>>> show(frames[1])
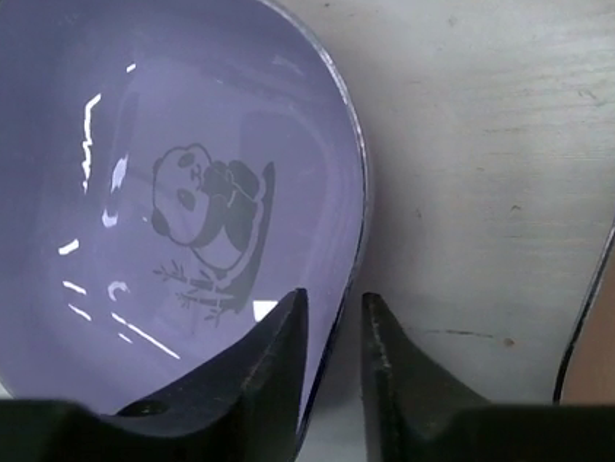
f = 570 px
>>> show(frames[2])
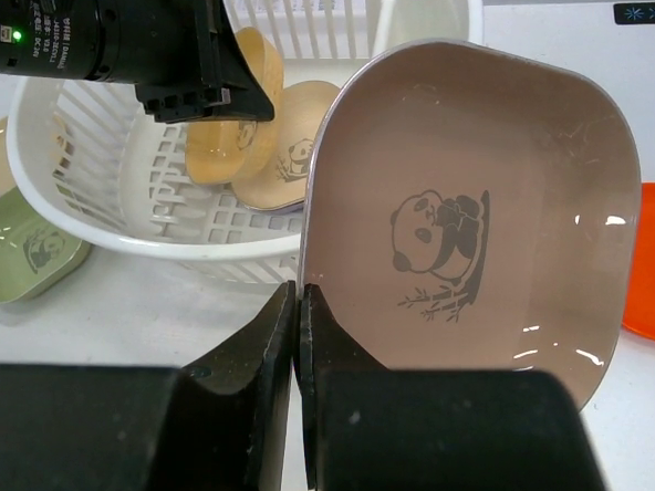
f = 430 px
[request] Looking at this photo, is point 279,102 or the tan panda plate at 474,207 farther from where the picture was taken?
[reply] point 279,102
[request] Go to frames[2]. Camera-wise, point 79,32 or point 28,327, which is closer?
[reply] point 79,32
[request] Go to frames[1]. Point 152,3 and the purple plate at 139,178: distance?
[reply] 5.8cm
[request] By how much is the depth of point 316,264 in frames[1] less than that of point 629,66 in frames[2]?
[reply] 31.2cm
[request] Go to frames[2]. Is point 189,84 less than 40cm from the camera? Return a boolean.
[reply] true
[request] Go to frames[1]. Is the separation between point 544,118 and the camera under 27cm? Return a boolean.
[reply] true
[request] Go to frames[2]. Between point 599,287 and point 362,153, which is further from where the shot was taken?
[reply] point 599,287
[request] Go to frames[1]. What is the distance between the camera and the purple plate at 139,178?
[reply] 20.3cm
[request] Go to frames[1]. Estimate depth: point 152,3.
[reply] 17.3cm
